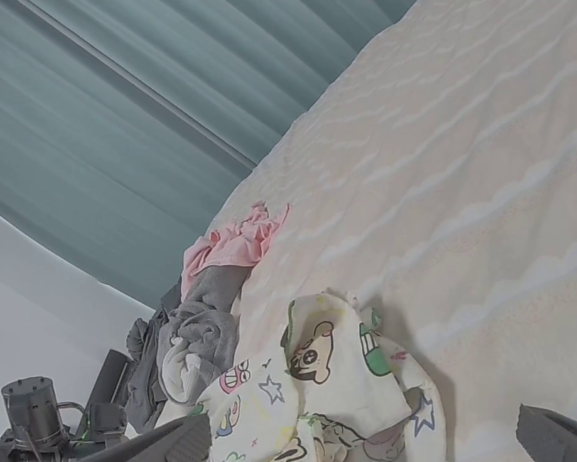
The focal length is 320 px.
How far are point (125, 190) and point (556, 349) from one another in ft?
7.16

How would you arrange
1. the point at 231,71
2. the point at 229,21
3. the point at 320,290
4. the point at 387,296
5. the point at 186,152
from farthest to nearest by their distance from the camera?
the point at 186,152, the point at 231,71, the point at 229,21, the point at 320,290, the point at 387,296

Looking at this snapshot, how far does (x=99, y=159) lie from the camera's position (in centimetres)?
184.3

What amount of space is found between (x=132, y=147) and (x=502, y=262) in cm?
195.0

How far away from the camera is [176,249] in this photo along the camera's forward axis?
220.5cm

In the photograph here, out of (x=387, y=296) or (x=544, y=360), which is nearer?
(x=544, y=360)

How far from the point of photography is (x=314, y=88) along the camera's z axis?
147.1 cm

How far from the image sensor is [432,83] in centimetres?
41.4

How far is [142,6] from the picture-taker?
1319 mm

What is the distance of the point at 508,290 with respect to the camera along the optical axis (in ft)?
0.53

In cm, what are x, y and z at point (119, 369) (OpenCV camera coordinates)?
(-129.7, 99.1, 223.4)

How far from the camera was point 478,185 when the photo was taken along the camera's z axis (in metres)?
0.23

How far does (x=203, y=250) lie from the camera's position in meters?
0.69

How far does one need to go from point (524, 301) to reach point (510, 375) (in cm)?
4.3

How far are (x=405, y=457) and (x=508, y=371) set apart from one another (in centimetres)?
7.9

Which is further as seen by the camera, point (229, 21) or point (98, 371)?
point (98, 371)

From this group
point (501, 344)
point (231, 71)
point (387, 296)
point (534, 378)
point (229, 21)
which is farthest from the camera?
point (231, 71)

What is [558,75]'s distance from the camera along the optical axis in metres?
0.21

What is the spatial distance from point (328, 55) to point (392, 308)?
141.2 cm

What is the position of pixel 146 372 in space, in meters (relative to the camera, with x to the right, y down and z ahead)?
(-0.323, 0.302, 0.670)

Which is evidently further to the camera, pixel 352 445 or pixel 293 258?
pixel 293 258

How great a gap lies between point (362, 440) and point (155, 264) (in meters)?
2.37

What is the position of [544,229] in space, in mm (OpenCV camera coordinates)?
(154, -3, 159)
